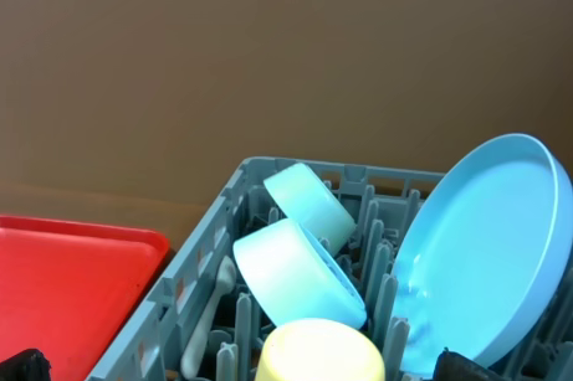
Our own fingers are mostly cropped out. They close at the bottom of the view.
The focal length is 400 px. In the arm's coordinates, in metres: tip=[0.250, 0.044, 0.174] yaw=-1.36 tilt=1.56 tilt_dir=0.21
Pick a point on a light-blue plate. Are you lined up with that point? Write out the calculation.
Light-blue plate: pixel (481, 262)
Where the gripper would land if lowered straight down: below the picture
Gap right in the picture ~ 0.182 m
Gap up in the picture ~ 0.188 m
Picture right, in the arm's axes = (cos(yaw), sin(yaw)) = (cos(-1.36), sin(-1.36)) = (0.209, -0.978)
Picture up, in the arm's axes = (-sin(yaw), cos(yaw)) = (0.978, 0.209)
Move = gap right * picture right + gap up * picture up = 0.182 * (0.209, -0.978) + 0.188 * (0.978, 0.209) = (0.222, -0.139) m
Goal = tip + move = (0.250, 0.044) + (0.222, -0.139) = (0.472, -0.095) m
Length of the move = sqrt(0.222**2 + (-0.139)**2) = 0.262 m
Lined up (within 0.02 m)? 0.262 >= 0.02, so no
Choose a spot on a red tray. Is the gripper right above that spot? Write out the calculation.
Red tray: pixel (14, 284)
Where the gripper would land if lowered straight down: below the picture
Gap right in the picture ~ -0.243 m
Gap up in the picture ~ 0.297 m
Picture right, in the arm's axes = (cos(yaw), sin(yaw)) = (cos(-1.36), sin(-1.36)) = (0.209, -0.978)
Picture up, in the arm's axes = (-sin(yaw), cos(yaw)) = (0.978, 0.209)
Move = gap right * picture right + gap up * picture up = -0.243 * (0.209, -0.978) + 0.297 * (0.978, 0.209) = (0.240, 0.300) m
Goal = tip + move = (0.250, 0.044) + (0.240, 0.300) = (0.490, 0.344) m
Length of the move = sqrt(0.240**2 + 0.300**2) = 0.384 m
Lined up (within 0.02 m)? 0.384 >= 0.02, so no
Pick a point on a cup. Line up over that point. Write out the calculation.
Cup: pixel (307, 202)
Where the gripper would land if lowered straight down: below the picture
Gap right in the picture ~ 0.069 m
Gap up in the picture ~ 0.302 m
Picture right, in the arm's axes = (cos(yaw), sin(yaw)) = (cos(-1.36), sin(-1.36)) = (0.209, -0.978)
Picture up, in the arm's axes = (-sin(yaw), cos(yaw)) = (0.978, 0.209)
Move = gap right * picture right + gap up * picture up = 0.069 * (0.209, -0.978) + 0.302 * (0.978, 0.209) = (0.310, -0.004) m
Goal = tip + move = (0.250, 0.044) + (0.310, -0.004) = (0.560, 0.040) m
Length of the move = sqrt(0.310**2 + (-0.004)**2) = 0.310 m
Lined up before moving (within 0.02 m)? 0.310 >= 0.02, so no
